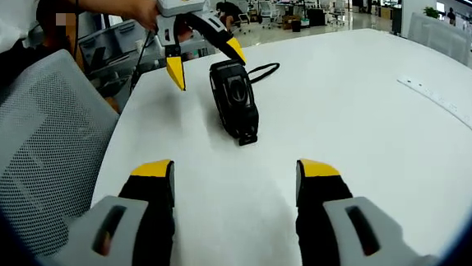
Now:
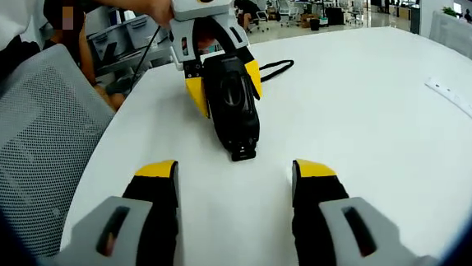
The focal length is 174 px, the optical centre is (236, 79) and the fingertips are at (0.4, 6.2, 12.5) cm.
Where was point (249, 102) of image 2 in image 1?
[250, 98]
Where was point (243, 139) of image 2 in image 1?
[247, 128]
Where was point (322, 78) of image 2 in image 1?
[306, 78]
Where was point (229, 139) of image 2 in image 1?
[236, 129]
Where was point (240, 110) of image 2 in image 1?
[244, 104]
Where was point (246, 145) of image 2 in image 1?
[250, 132]
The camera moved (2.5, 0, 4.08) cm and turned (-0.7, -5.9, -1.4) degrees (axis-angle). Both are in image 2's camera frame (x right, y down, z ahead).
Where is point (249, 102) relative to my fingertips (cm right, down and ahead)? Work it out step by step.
Same point in image 1: (250, 98)
Lens distortion: small
With the camera's turn undone = (250, 98) rotated by (0.7, 5.9, 1.4) degrees = (268, 97)
Shift in x = 268 - 249 = 19 px
Pixels from centre = 268 - 236 = 32 px
Depth = (focal length × move right - pixels from centre × move ahead) / shift = (174 × 2.5 - 32 × 4.08) / 19 = (435 - 130.56) / 19 = 304.44 / 19 = 16.0 cm
Right of the camera = (x - centre x) × depth / focal length = (249 - 236) × 16.0 / 174 = 1.2 cm
Down from the camera = (y - centre y) × depth / focal length = (102 - 79) × 16.0 / 174 = 2.1 cm
From the fingertips = (right, down, depth) - fingertips = (1.2, 2.1, 16.0) - (0.4, 6.2, 12.5) = (0.8, -4.1, 3.5) cm
Between the fingers? no
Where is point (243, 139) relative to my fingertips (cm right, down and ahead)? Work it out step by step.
Same point in image 1: (247, 128)
Lens distortion: small
With the camera's turn undone = (247, 128) rotated by (0.7, 5.9, 1.4) degrees = (264, 127)
Shift in x = 264 - 243 = 21 px
Pixels from centre = 264 - 236 = 28 px
Depth = (focal length × move right - pixels from centre × move ahead) / shift = (174 × 2.5 - 28 × 4.08) / 21 = (435 - 114.24) / 21 = 320.76 / 21 = 15.3 cm
Right of the camera ≈ 0.7 cm
Down from the camera ≈ 5.5 cm
From the fingertips = (right, down, depth) - fingertips = (0.7, 5.5, 15.3) - (0.4, 6.2, 12.5) = (0.3, -0.7, 2.8) cm
Between the fingers? no
